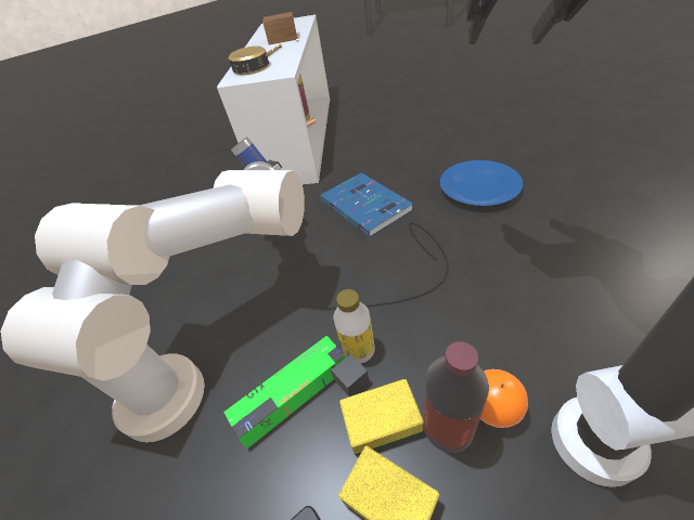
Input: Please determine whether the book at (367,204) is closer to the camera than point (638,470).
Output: No.
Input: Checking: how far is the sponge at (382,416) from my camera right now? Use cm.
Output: That's 46.4 centimetres.
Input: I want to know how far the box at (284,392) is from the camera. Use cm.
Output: Maybe 50.4 centimetres.
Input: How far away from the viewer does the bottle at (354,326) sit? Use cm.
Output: The bottle at (354,326) sits about 49.3 centimetres away.
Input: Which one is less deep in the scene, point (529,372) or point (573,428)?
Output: Point (573,428), by the look of it.
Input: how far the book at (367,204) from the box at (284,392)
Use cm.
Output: Just about 45.9 centimetres.
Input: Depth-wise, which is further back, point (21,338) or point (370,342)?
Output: It's point (370,342).
